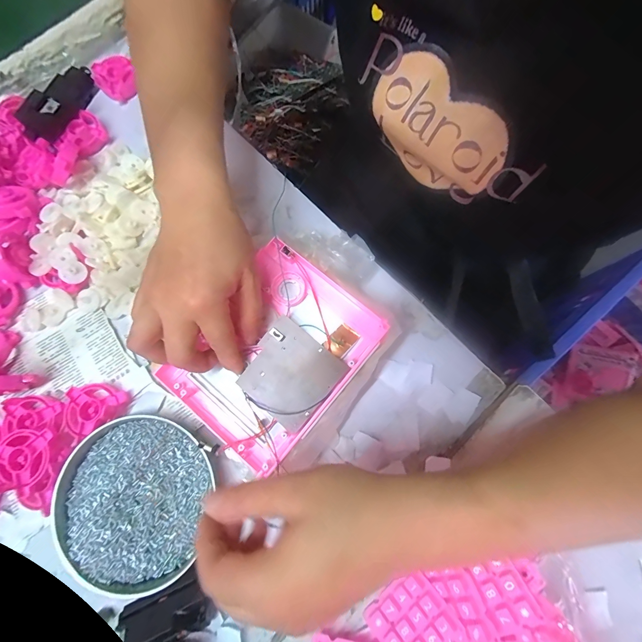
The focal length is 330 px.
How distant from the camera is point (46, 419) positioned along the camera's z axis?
298 mm

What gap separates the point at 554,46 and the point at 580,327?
0.54m

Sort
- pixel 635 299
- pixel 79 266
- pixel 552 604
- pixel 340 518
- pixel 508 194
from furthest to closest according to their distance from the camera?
pixel 635 299 > pixel 79 266 > pixel 552 604 > pixel 508 194 > pixel 340 518

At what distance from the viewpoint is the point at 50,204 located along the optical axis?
335mm

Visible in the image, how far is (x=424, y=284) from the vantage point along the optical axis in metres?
0.36

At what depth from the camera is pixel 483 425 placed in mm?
287

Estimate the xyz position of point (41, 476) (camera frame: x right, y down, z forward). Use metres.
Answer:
(-0.237, 0.132, 0.277)

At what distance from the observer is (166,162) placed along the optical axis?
23.4cm

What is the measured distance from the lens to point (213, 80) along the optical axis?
0.24 m

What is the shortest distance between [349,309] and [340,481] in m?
0.15

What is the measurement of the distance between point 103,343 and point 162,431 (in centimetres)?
11.2

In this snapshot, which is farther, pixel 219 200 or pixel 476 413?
pixel 476 413

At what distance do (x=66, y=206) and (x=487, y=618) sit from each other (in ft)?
1.69

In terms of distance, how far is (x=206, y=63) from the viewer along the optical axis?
235 millimetres

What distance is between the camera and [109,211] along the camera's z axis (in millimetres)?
331

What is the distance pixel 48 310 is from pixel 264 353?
0.23 m

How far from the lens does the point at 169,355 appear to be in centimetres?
24.4

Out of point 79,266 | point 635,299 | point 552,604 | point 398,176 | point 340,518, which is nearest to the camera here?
point 340,518

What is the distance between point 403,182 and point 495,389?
0.26 metres

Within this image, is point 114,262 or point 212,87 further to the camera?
point 114,262

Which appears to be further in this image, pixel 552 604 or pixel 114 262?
pixel 114 262

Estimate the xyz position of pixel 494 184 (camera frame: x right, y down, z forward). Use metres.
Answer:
(0.105, -0.082, 0.196)

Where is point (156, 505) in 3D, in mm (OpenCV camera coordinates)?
(-142, 160, 281)
